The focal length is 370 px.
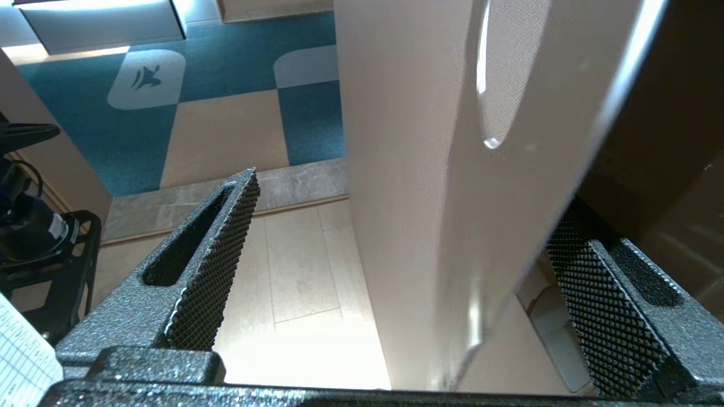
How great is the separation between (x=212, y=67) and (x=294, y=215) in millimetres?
1461

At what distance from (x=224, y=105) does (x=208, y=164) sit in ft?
1.647

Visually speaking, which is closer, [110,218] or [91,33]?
[110,218]

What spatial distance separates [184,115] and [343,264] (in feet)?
4.306

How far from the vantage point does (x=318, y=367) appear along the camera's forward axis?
992 mm

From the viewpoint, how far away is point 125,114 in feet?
6.490

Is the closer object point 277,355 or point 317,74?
point 277,355

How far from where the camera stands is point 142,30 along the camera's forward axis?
2608mm

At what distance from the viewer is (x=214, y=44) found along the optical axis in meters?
2.571

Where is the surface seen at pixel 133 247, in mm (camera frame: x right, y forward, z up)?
(-818, 1305, -161)

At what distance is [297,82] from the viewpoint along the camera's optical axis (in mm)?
2100

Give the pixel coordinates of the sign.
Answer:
(526,186)

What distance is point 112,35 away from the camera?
2.578m

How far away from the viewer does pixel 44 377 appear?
43.0 centimetres

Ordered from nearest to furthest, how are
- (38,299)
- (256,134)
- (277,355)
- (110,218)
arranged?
(38,299), (277,355), (110,218), (256,134)

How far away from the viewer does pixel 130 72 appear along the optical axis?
234.9 centimetres

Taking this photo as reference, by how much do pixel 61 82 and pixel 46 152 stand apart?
1.606 m

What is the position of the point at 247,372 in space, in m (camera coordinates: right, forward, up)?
(-0.314, 0.996, -0.467)
